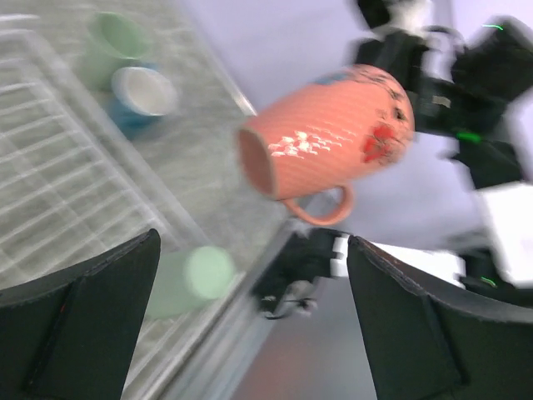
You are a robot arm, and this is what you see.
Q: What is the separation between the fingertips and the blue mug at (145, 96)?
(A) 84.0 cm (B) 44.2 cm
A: (B) 44.2 cm
